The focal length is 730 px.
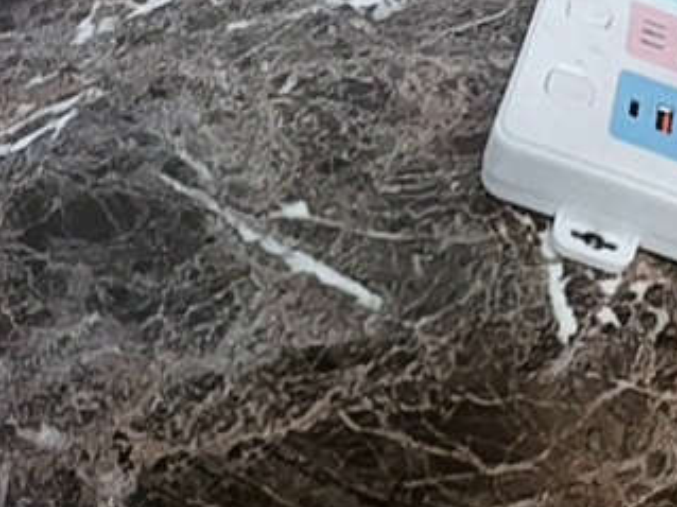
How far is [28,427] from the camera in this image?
18.5 cm

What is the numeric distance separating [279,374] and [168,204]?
6.8 centimetres

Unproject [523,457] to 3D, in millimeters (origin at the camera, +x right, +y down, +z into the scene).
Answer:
(48, 53, 181)

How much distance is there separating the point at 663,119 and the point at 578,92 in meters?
0.029

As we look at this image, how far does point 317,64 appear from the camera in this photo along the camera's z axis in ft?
0.854

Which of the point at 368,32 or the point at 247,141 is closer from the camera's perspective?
the point at 247,141

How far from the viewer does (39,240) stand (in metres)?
0.219

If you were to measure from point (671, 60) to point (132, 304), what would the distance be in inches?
7.48

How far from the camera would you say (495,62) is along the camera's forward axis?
0.859 ft

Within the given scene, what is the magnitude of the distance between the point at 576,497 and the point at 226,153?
15.1cm

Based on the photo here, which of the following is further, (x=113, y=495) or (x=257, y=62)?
(x=257, y=62)

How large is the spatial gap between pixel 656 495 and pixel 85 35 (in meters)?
0.260

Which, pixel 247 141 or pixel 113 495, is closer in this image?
pixel 113 495

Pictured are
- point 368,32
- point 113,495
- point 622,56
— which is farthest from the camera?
point 368,32

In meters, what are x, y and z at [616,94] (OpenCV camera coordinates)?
(0.086, -0.050, 0.212)

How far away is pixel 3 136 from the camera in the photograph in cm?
24.4

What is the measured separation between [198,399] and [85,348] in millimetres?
37

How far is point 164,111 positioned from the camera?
24.8 centimetres

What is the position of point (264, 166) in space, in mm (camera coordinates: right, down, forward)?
(-24, -28, 234)

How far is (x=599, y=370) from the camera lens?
19.4 centimetres

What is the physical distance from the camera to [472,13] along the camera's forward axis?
0.912 ft

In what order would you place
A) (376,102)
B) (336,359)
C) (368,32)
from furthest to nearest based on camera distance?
(368,32)
(376,102)
(336,359)

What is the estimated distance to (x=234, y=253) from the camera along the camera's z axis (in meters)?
0.216
